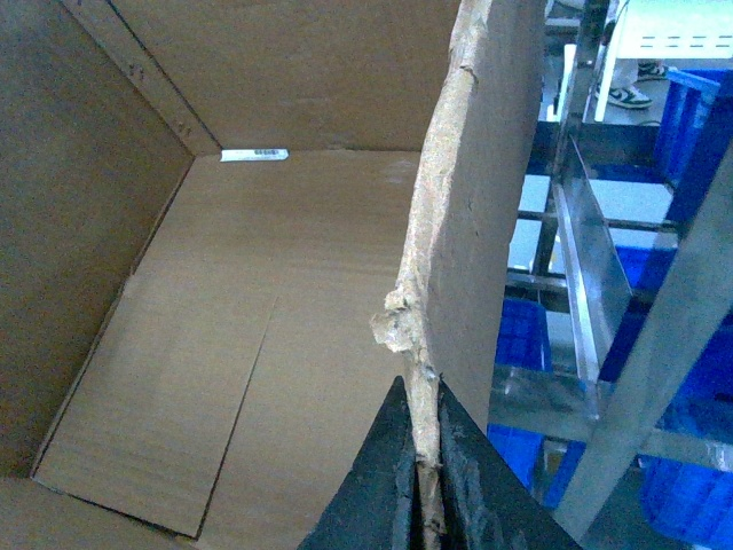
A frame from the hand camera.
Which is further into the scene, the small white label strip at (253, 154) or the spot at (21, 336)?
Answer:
The small white label strip at (253, 154)
